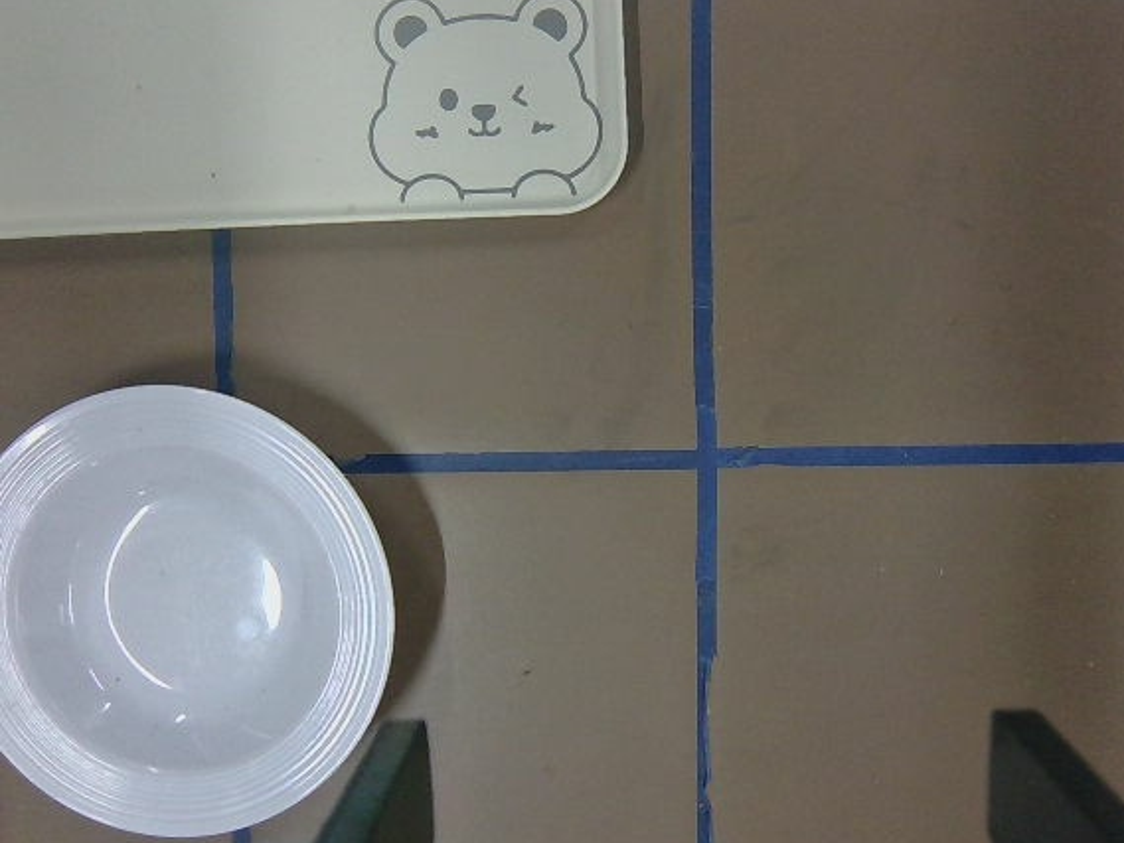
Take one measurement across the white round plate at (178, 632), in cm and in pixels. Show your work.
Actual size ≈ 22.7 cm
Edges: (197, 389), (197, 836)
Size in the image = 836 − 389 = 447 px
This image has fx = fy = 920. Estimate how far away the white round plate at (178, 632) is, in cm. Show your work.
Depth = focal length × actual size ÷ size in the image = 920 × 22.7 ÷ 447 = 46.7 cm
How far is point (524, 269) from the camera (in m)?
0.462
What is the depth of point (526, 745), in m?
0.481
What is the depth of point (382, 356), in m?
0.468
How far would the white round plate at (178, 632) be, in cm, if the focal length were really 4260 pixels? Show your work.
Depth = focal length × actual size ÷ size in the image = 4260 × 22.7 ÷ 447 = 216.3 cm
